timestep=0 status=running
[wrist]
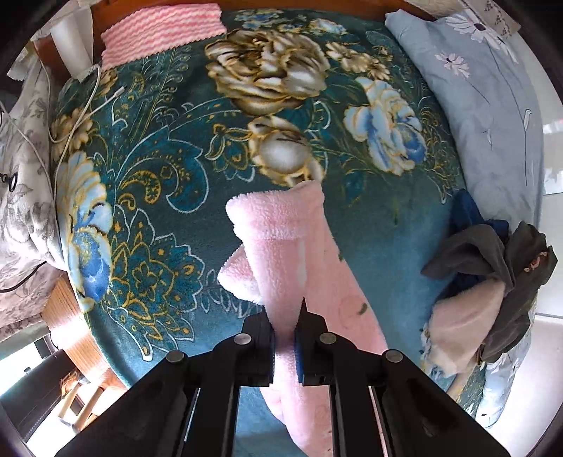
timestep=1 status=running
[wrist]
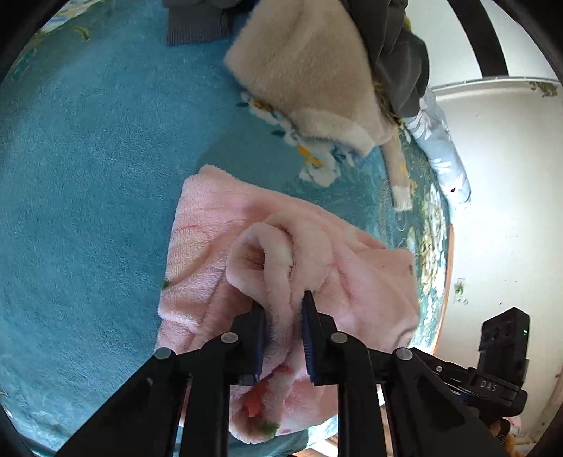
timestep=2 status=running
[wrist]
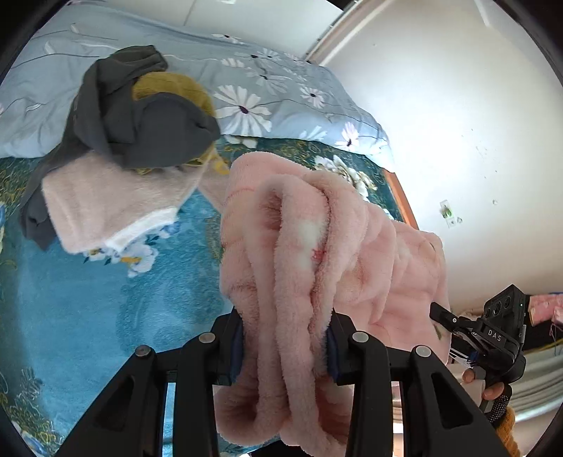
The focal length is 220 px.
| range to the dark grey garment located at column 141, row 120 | 30.1 cm. |
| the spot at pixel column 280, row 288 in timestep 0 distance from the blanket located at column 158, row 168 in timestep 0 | 22.1 cm. |
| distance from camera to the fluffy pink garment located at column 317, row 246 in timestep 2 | 9.8 cm. |
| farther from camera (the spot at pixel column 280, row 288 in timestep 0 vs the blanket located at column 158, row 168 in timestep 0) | The blanket located at column 158, row 168 in timestep 0. |
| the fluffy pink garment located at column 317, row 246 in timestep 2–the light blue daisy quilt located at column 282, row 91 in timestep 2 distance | 82.2 cm. |
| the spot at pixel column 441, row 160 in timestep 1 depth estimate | 60.2 cm. |
